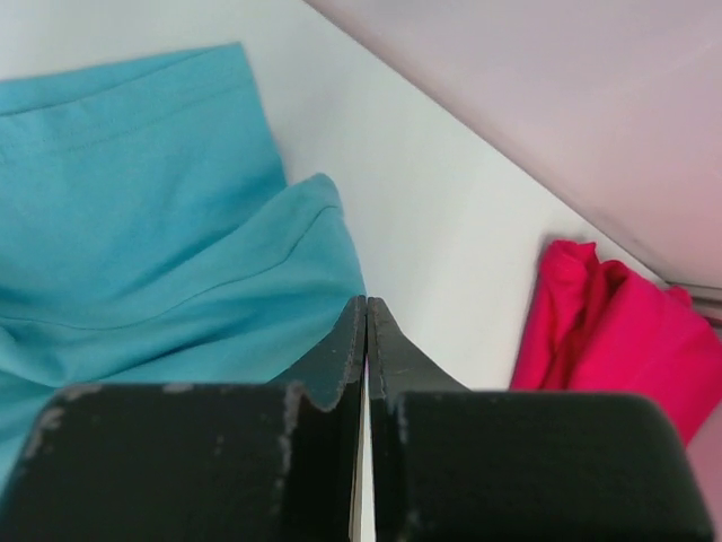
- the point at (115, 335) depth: 212 millimeters.
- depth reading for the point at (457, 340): 307 millimeters.
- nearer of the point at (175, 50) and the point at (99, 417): The point at (99, 417).
